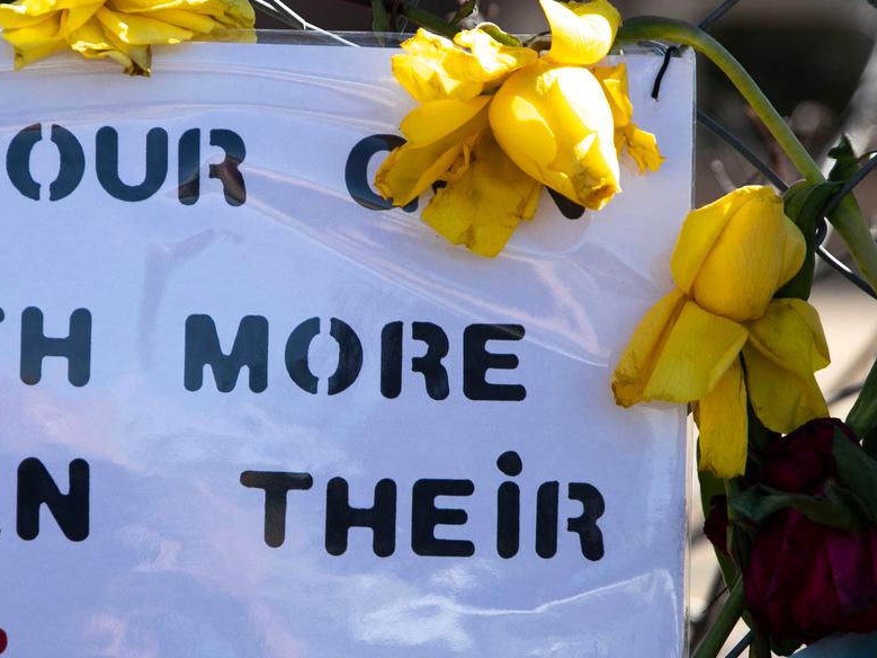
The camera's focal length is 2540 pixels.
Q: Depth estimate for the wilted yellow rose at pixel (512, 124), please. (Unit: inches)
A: 24.0 inches.
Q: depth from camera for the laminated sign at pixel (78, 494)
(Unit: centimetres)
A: 64.4 centimetres.
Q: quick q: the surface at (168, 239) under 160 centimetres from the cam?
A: Yes.
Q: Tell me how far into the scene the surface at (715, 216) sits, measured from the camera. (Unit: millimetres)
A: 628 millimetres.
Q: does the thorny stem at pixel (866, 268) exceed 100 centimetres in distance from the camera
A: No.
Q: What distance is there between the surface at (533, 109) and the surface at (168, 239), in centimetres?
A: 10.3 centimetres.
